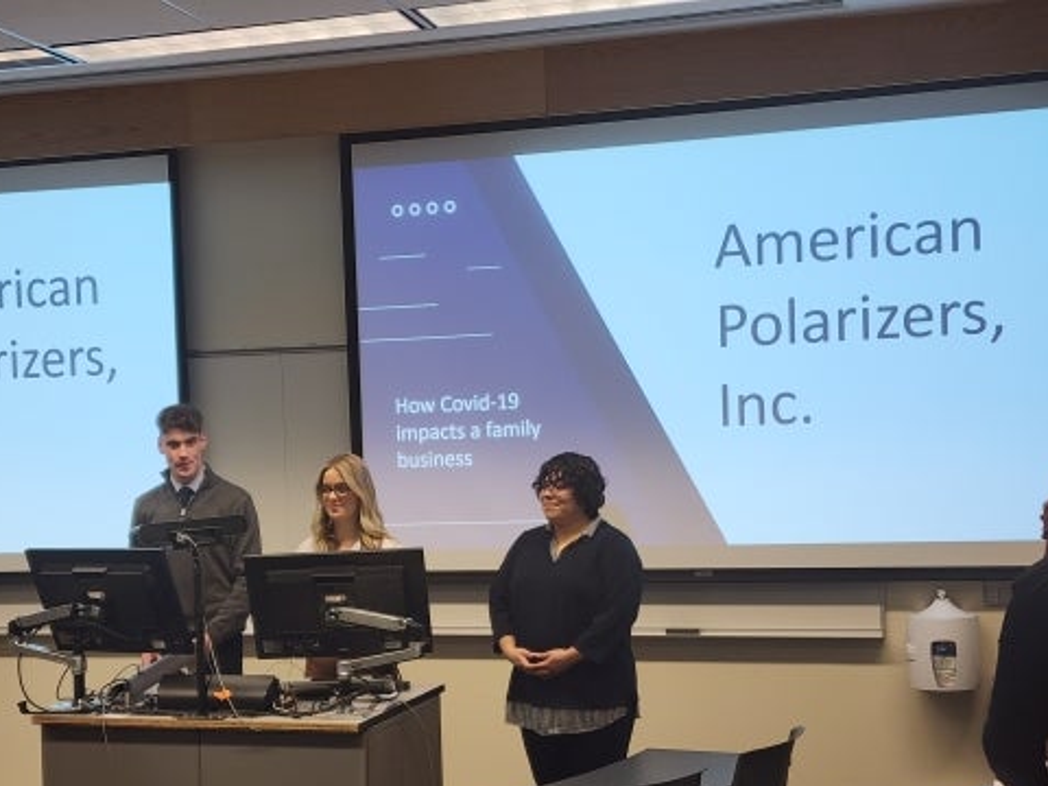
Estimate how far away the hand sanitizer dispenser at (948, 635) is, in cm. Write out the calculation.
Endpoints: (943, 589), (943, 693)
Real size ≈ 37.8 cm
Size in the image = 693 - 589 = 104 px
Focal length ≈ 1540 px
Depth = focal length * real size / size in the image = 1540 * 37.8 / 104 = 559.7 cm
